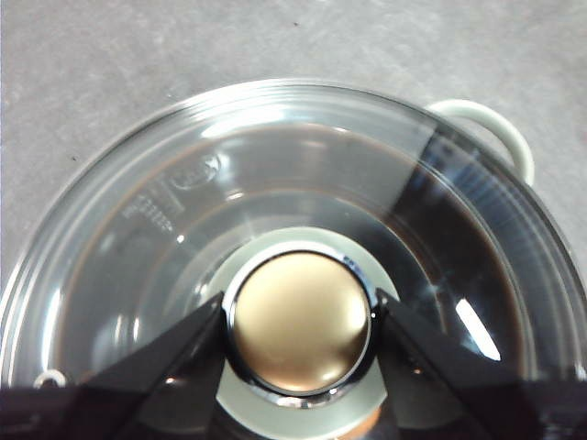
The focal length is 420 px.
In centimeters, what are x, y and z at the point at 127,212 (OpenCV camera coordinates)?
(-8.0, -0.4, 19.4)

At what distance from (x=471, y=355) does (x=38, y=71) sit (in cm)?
41.5

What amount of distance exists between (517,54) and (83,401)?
1.390ft

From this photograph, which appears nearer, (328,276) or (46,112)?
(328,276)

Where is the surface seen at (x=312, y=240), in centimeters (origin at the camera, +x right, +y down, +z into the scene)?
(0.4, 0.7, 14.0)

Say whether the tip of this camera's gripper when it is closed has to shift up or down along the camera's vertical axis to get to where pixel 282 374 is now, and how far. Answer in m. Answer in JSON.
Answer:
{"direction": "down", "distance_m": 0.018}

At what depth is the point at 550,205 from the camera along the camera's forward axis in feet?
1.112

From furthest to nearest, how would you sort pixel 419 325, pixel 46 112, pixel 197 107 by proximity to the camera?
pixel 46 112
pixel 197 107
pixel 419 325

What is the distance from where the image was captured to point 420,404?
11.3 cm

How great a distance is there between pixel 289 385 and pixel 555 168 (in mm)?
326

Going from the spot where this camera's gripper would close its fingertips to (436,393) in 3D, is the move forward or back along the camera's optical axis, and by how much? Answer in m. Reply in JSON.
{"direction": "back", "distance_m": 0.026}

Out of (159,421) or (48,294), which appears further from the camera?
(48,294)

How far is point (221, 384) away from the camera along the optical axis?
5.55 inches

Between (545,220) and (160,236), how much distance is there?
0.590ft

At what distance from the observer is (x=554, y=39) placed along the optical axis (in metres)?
0.382

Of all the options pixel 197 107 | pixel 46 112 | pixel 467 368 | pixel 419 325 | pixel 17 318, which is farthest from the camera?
pixel 46 112

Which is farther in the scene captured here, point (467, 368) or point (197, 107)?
point (197, 107)

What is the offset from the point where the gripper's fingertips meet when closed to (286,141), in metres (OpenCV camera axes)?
(-0.007, -0.066, 0.076)

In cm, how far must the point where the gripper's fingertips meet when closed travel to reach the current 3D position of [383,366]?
3.4

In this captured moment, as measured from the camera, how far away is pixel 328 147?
8.30 inches

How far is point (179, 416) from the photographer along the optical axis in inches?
4.48

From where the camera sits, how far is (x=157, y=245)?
205 mm

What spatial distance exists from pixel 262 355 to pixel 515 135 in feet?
0.599

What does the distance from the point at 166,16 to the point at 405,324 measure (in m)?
0.373

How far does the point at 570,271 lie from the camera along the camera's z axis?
7.16 inches

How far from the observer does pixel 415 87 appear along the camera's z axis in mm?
366

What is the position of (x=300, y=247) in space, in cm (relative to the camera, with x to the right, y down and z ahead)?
(0.0, 0.8, 13.3)
